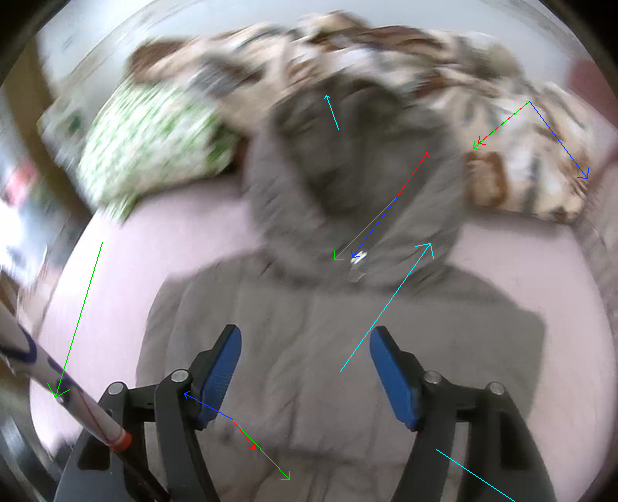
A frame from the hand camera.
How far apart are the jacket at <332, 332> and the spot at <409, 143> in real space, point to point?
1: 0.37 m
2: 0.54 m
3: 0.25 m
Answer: 3
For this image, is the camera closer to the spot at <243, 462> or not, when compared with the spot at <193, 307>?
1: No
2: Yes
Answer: 2
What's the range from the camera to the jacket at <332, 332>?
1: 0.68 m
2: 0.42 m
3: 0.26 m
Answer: 3
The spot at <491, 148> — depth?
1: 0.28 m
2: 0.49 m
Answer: 1
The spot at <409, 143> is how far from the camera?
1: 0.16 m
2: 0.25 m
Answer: 2
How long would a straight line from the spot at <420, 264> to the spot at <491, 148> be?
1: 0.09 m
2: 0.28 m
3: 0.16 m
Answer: 2
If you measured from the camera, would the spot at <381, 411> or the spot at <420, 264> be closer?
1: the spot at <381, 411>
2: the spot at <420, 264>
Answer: 1
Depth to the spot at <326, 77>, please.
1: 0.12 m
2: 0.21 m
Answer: 2
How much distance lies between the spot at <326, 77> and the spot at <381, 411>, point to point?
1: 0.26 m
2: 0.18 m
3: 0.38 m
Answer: 3
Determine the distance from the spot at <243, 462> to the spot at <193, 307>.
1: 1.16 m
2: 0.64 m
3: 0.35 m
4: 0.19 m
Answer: 4
